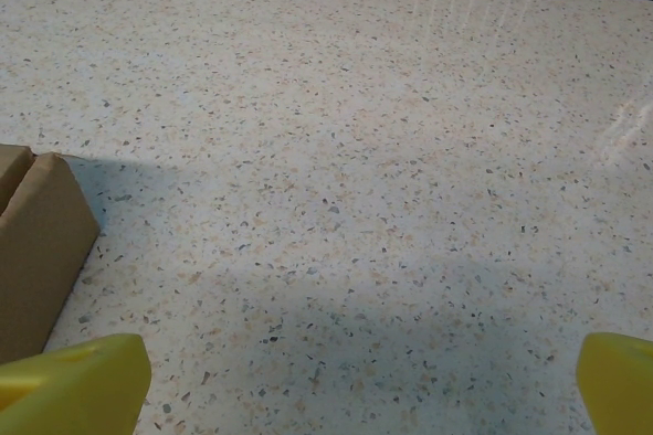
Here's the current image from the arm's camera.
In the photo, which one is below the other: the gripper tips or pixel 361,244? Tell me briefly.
In the photo, the gripper tips are below pixel 361,244.

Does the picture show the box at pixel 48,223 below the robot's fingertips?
No.

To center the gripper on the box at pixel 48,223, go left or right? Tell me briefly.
Left, that's it.

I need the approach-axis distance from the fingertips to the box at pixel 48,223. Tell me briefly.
2.5 inches forward.

